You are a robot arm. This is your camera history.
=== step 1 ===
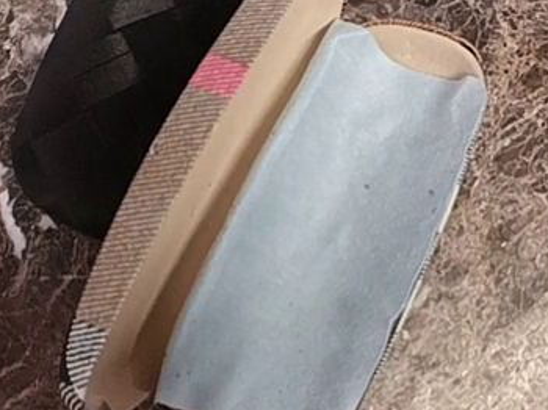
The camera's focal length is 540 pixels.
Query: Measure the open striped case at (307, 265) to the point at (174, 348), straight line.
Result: About 5.1cm
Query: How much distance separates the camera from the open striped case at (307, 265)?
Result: About 17.3cm
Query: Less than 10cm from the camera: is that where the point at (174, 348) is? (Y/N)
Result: N
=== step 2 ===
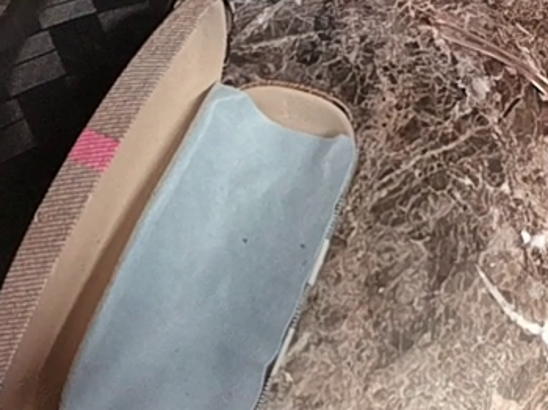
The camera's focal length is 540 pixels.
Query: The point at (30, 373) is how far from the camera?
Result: About 13.1cm
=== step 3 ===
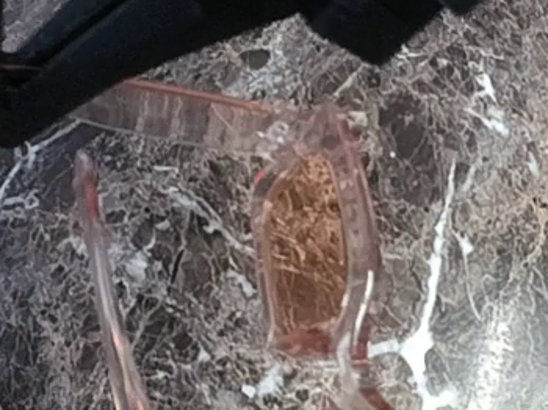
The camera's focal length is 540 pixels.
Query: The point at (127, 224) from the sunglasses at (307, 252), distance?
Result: About 8.7cm
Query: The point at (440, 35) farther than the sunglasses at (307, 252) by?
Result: About 6.2cm
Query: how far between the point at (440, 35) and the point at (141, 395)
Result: About 26.2cm
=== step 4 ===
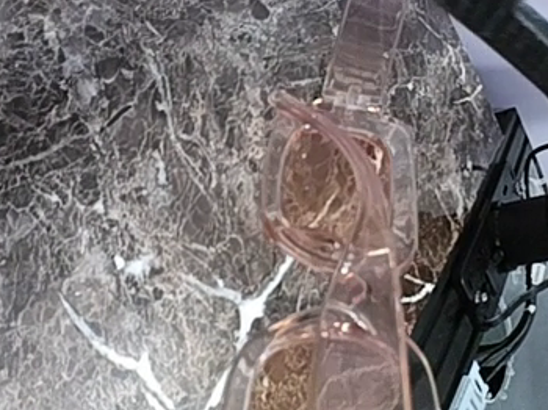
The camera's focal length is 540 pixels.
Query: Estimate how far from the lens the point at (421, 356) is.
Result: About 35.3cm
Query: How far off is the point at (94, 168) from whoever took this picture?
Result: About 22.2cm
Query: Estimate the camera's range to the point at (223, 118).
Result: About 27.9cm
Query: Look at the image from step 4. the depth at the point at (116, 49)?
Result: About 23.9cm
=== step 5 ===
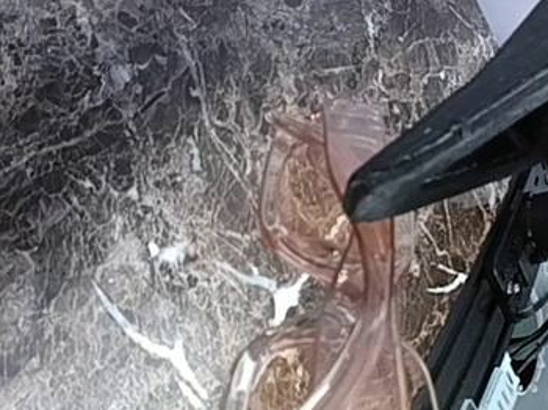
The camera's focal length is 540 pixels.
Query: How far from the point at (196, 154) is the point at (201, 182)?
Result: About 1.3cm
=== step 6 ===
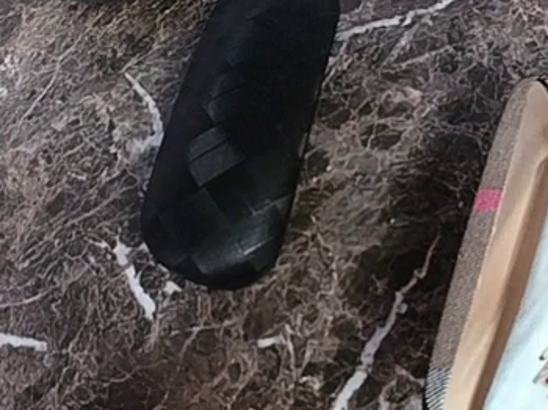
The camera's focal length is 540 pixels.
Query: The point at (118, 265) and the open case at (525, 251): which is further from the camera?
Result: The point at (118, 265)
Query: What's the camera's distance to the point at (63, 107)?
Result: About 27.2cm
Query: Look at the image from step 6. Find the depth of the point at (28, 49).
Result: About 28.9cm
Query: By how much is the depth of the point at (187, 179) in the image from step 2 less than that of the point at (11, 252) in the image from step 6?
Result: 6.0cm
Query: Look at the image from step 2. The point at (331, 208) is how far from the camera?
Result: About 18.3cm
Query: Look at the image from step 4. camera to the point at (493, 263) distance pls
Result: About 44.9cm
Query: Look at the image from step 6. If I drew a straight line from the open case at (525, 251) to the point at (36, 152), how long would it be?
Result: About 24.1cm
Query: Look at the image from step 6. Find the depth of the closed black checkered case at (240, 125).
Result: About 21.6cm
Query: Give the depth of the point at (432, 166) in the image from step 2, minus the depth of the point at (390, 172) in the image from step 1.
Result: 5.1cm
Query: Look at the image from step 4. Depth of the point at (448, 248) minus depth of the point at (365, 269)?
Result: About 31.0cm
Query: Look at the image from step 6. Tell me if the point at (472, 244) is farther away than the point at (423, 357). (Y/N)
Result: N
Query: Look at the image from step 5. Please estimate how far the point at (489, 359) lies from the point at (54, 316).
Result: About 33.6cm
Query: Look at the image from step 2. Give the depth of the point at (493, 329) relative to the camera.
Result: About 21.6cm
